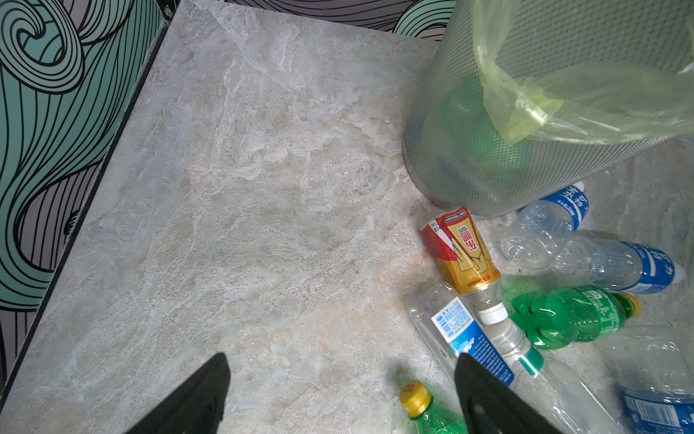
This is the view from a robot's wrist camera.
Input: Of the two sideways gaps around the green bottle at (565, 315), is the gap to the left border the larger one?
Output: yes
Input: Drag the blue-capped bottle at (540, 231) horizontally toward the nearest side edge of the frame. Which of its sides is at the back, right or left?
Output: left
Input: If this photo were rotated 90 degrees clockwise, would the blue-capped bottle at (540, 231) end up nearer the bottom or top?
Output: bottom
